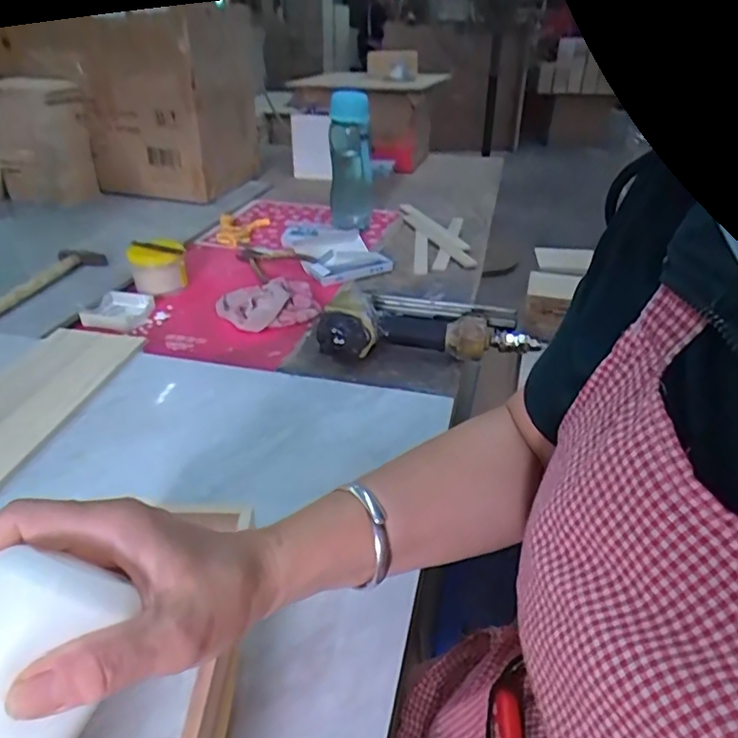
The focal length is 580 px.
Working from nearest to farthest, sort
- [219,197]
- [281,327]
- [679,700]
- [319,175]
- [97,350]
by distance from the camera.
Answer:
[679,700], [97,350], [281,327], [219,197], [319,175]

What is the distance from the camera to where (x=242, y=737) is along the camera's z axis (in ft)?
1.07

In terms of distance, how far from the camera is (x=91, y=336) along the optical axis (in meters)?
0.70

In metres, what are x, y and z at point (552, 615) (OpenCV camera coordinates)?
(0.071, 0.095, 0.224)

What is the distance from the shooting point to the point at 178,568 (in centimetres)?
25.3

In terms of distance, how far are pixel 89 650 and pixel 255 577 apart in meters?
0.08

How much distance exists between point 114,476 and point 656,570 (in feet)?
1.46

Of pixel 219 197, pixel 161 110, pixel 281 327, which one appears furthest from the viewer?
pixel 219 197

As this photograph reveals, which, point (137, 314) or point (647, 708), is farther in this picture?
point (137, 314)

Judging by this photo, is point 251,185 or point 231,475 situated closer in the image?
point 231,475

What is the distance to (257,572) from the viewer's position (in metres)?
0.28

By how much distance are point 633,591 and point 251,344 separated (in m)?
0.61

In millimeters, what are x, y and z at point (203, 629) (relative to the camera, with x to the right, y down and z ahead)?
(-70, 110, 246)

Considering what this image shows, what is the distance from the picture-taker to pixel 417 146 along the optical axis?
1503 millimetres

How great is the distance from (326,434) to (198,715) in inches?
11.77

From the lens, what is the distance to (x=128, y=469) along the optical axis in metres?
0.51

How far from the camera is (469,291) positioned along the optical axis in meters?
0.86

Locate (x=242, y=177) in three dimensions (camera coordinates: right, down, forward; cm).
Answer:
(-29.7, -45.2, 136.8)

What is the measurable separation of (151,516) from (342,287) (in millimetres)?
652

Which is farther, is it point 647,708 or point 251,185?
point 251,185

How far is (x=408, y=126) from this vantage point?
4.583ft

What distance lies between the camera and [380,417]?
1.943 feet

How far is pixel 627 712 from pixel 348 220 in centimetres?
103.0
